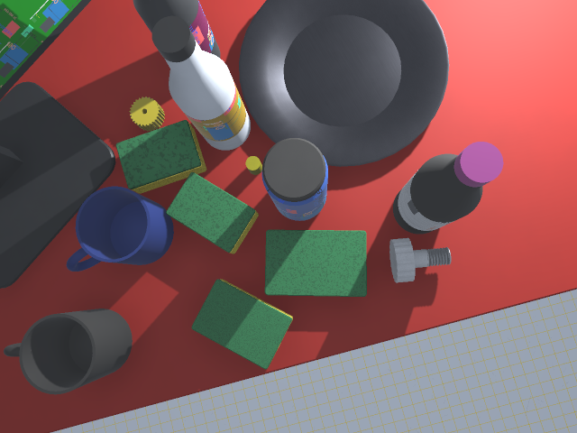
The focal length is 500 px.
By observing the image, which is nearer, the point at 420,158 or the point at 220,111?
the point at 220,111

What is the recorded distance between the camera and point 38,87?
626mm

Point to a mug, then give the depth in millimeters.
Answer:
[69, 349], 587 millimeters

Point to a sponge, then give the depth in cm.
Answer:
(212, 213), 56.5 cm

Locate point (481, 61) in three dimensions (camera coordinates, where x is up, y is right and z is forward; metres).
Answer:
(0.186, 0.233, 0.605)

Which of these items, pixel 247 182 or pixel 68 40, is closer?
pixel 247 182

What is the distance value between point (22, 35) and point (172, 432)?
1.004m

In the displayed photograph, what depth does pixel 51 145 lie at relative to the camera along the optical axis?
615 mm

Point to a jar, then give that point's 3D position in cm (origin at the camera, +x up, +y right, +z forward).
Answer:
[296,178], at (3.5, 0.7, 45.5)

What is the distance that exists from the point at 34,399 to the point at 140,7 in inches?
17.82

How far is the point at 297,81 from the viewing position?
612 mm

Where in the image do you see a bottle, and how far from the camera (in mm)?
(202,86), 445 mm

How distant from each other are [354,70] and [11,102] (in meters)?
0.427

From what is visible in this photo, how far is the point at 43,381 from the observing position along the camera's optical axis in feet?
1.661

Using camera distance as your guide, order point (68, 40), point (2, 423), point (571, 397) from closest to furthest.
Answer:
point (2, 423), point (68, 40), point (571, 397)

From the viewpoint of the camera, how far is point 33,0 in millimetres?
453

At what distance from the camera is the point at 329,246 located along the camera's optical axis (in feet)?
1.846

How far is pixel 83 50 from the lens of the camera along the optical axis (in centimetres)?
63.9

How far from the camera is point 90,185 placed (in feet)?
1.985

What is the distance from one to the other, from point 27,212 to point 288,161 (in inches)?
13.81

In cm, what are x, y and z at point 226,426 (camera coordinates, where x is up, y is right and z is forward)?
(-49.9, -14.7, 119.7)
